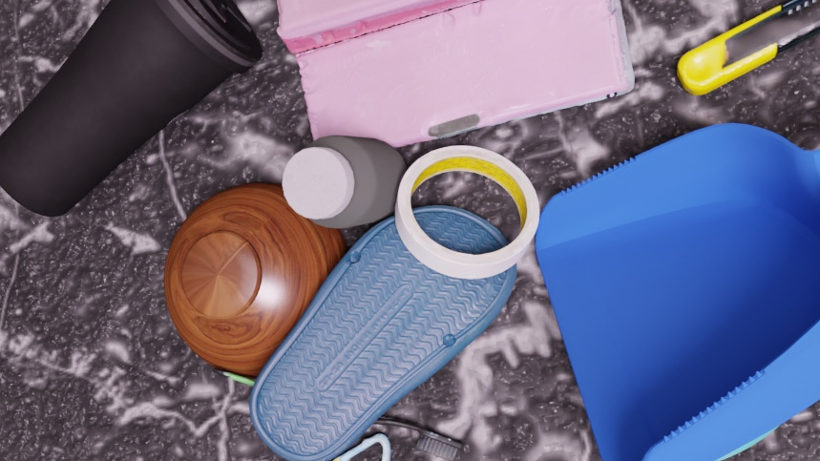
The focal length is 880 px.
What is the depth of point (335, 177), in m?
0.549
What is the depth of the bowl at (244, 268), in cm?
62.8
